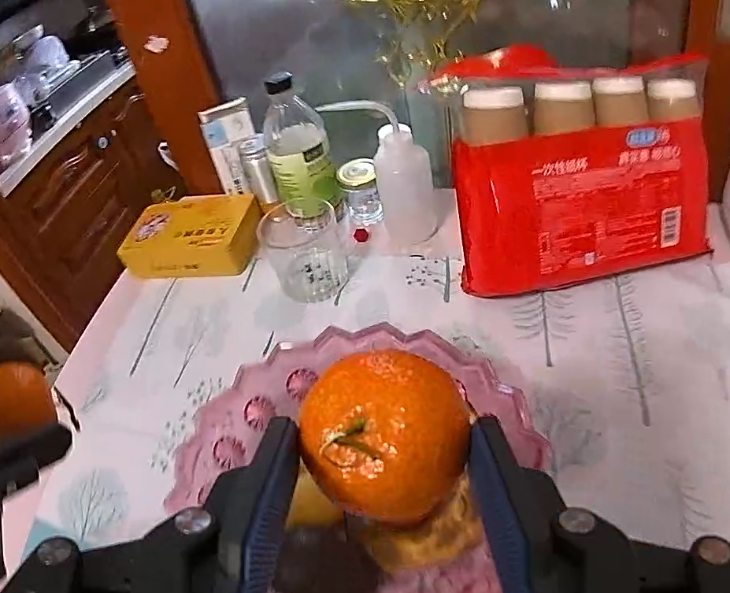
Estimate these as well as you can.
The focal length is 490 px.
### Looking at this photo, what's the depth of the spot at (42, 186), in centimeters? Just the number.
114.8

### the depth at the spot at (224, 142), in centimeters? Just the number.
60.6

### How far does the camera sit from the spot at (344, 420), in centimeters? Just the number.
11.1

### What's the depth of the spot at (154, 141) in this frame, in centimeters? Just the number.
162.4

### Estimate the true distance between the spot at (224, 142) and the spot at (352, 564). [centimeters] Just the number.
53.2

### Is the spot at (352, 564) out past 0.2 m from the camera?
yes

